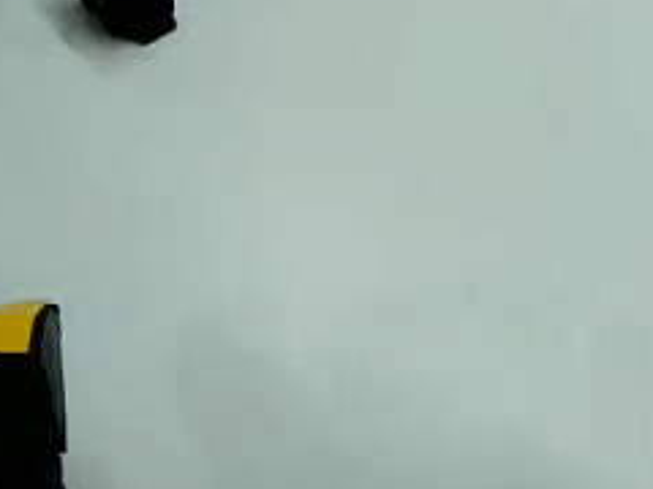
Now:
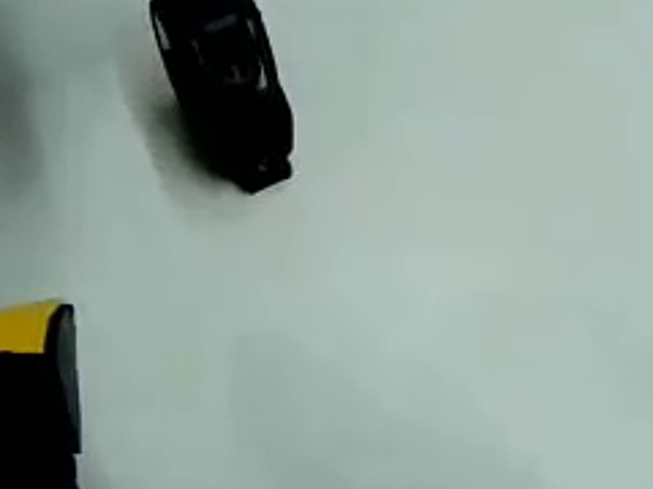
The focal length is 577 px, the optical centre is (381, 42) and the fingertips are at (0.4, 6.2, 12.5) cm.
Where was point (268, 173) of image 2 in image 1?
[159, 25]
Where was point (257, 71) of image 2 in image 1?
out of view
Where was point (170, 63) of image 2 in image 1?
out of view
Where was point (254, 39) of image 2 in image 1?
out of view
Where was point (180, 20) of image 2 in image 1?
out of view
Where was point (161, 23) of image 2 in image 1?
out of view
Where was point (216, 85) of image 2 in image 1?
out of view
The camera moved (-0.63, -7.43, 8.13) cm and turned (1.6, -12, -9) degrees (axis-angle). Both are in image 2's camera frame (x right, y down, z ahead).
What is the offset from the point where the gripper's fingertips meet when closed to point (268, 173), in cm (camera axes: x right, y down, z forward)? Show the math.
In image 1: (159, 25)
Lens distortion: small
With the camera's turn undone = (159, 25) rotated by (-1.6, 12, 9) degrees = (293, 18)
Disparity in y = 18 - 173 = -155 px
Pixels from centre = 18 - 42 = -24 px
Depth = (focal length * move down - pixels from centre * move ahead) / disparity = (577 * (-7.43) - (-24) * 8.13) / (-155) = (-4287.11 - (-195.12)) / (-155) = -4091.99 / (-155) = 26.4 cm
Right of the camera ≈ -5.3 cm
Down from the camera ≈ 6.2 cm
Offset = (right, down, depth) - fingertips = (-5.3, 6.2, 26.4) - (0.4, 6.2, 12.5) = (-5.7, 0.0, 13.9) cm
Is that point where the fingertips would close? no
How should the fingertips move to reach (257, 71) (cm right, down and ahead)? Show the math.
In image 1: out of view, so can't triangulate
Estimated depth ≈ 24.8 cm
Right of the camera = (x - centre x) * depth / focal length = (257 - 381) * 24.8 / 577 = -5.3 cm
Down from the camera = (y - centre y) * depth / focal length = (71 - 42) * 24.8 / 577 = 1.2 cm
Offset = (right, down, depth) - fingertips = (-5.3, 1.2, 24.8) - (0.4, 6.2, 12.5) = (-5.7, -5.0, 12.3) cm
Is that point where the fingertips would close? no
